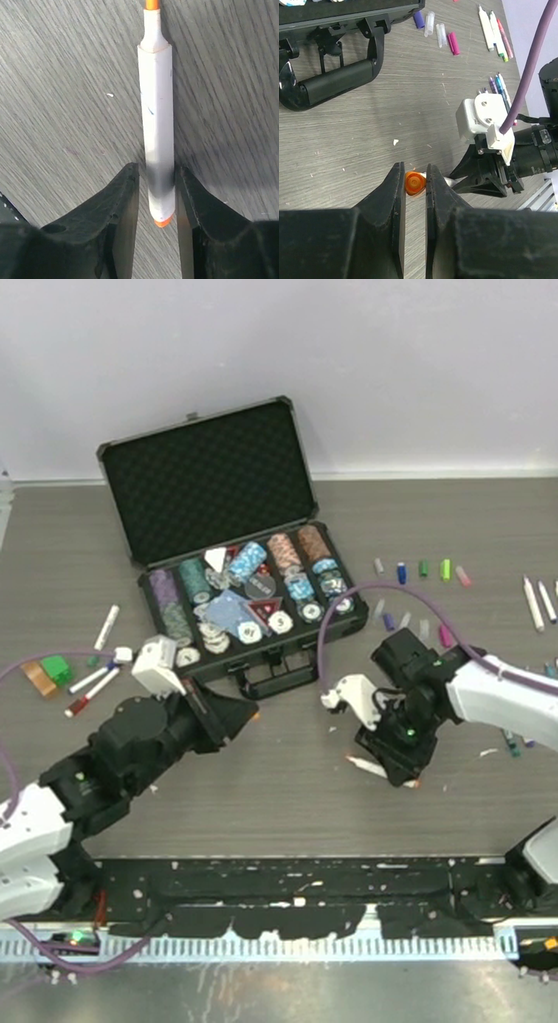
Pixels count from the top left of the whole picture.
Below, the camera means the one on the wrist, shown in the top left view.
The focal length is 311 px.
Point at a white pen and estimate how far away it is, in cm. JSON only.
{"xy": [155, 89], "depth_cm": 11.8}
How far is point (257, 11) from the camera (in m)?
0.102
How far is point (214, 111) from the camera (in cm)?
12.7
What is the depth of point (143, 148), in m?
0.147
